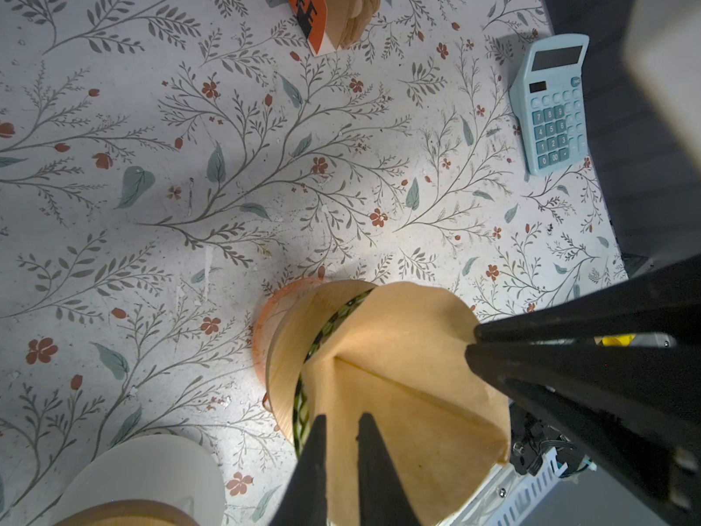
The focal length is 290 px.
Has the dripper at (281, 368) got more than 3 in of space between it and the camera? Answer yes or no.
Yes.
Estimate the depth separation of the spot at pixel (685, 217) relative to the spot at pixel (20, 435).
10.6 in.
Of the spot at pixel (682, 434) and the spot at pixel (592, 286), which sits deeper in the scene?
The spot at pixel (592, 286).
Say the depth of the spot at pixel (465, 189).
13.8 in.
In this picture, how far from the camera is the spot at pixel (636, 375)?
3.0 in.
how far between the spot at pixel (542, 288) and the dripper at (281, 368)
14.8 in.
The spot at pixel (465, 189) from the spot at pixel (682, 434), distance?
12.3 in.
